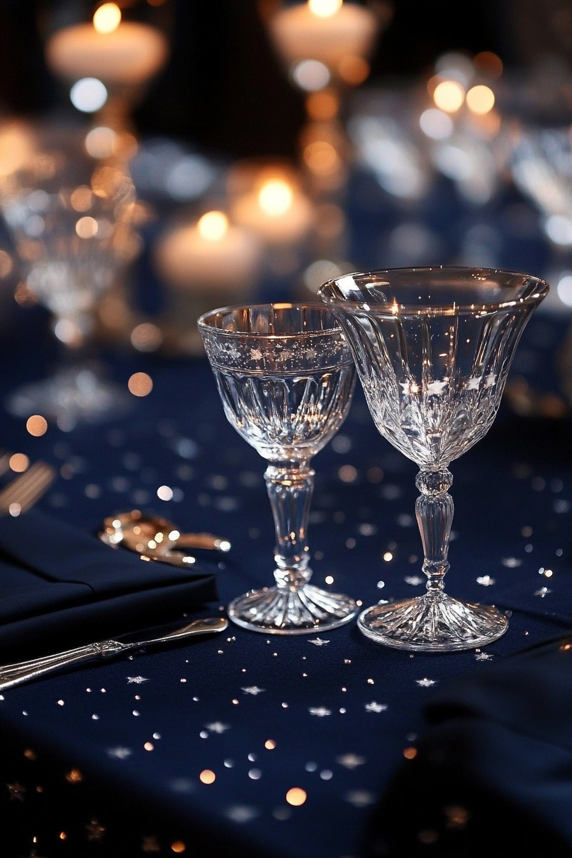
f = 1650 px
Operator: How broad is the white candle @ (209, 256)? A rough figure will do.
Robot: 0.08 meters
Operator: What's the distance between the shorter crystal goblet @ (286, 430) and the white candle @ (209, 256)? A rough figure will do.
Robot: 0.60 meters
Operator: longest dimension the shorter crystal goblet @ (286, 430)
A rough figure will do.
Robot: 0.15 meters
